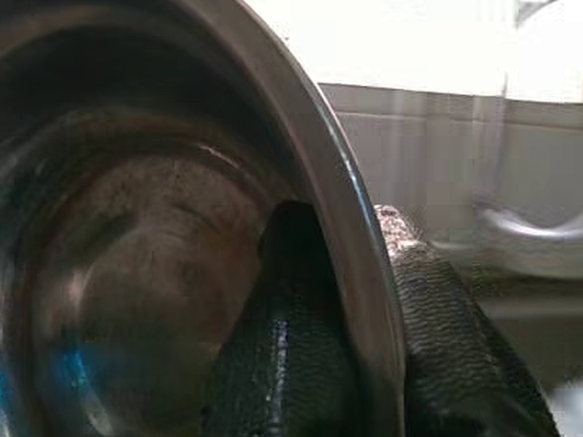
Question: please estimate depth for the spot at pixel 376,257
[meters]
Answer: 0.064 meters

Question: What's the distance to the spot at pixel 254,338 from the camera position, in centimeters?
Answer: 6.3 centimeters

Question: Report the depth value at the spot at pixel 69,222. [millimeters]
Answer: 143 millimeters

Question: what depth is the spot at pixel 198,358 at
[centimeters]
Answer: 13.0 centimeters

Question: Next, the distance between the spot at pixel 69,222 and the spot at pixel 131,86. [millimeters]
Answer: 43 millimeters

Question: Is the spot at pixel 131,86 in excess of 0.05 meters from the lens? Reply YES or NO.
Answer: YES

